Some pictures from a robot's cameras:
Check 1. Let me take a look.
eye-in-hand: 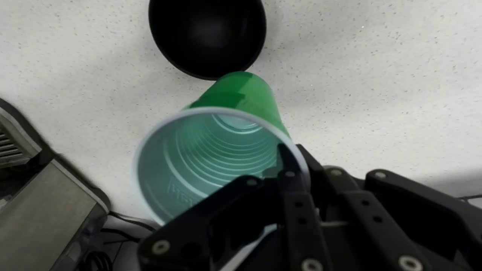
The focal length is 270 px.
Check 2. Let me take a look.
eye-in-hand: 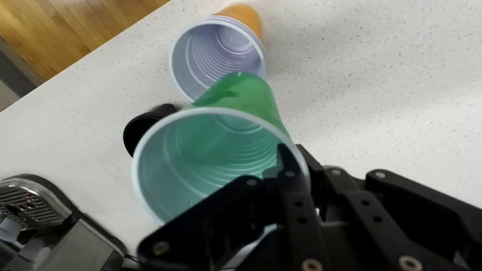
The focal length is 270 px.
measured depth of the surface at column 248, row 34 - 237 millimetres
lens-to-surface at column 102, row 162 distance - 577 millimetres
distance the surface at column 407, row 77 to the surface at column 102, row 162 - 573 millimetres
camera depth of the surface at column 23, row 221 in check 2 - 703 millimetres
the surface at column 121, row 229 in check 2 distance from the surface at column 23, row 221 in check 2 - 243 millimetres
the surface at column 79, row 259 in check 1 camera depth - 562 millimetres
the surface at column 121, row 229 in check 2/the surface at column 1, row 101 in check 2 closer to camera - The surface at column 121, row 229 in check 2
